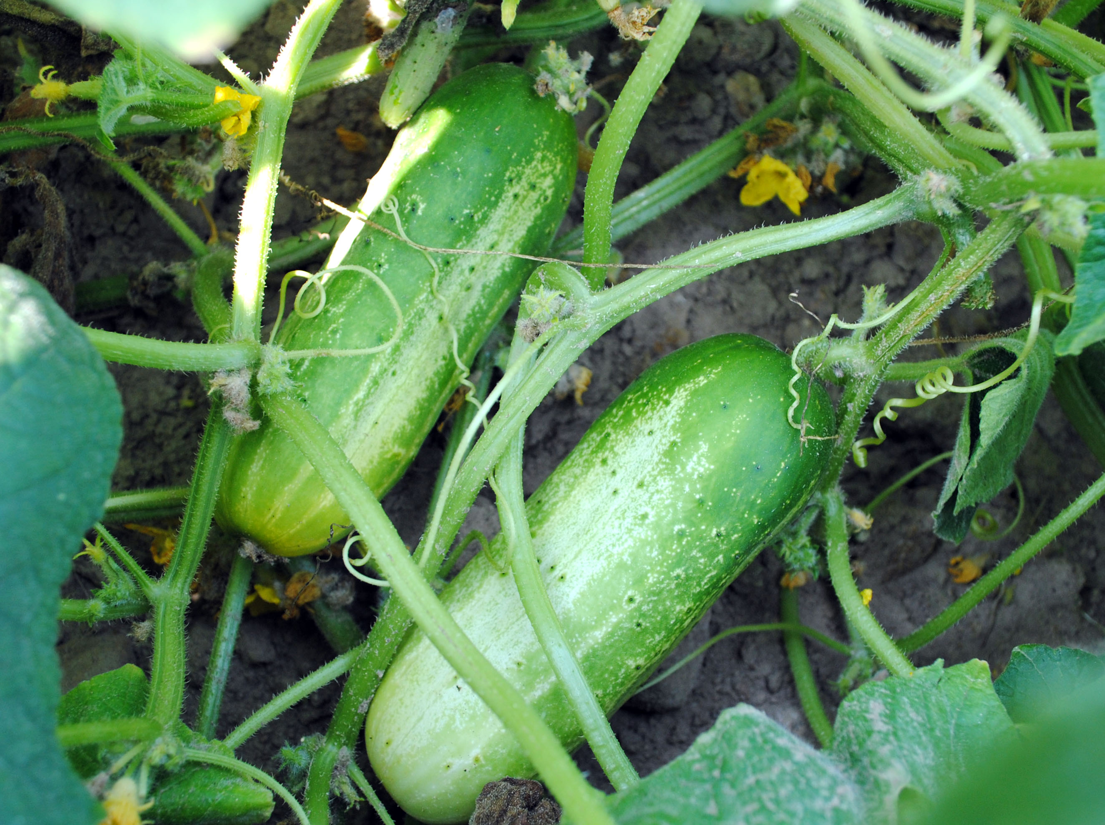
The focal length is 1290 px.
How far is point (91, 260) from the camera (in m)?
0.390
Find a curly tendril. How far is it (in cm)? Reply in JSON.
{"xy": [948, 380], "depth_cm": 30.8}
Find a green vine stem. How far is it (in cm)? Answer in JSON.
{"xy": [627, 308], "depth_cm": 30.4}
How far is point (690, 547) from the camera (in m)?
0.307
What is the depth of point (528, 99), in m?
0.339
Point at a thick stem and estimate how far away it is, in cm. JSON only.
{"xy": [552, 624], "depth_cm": 29.5}
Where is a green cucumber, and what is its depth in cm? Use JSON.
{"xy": [406, 385], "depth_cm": 33.5}
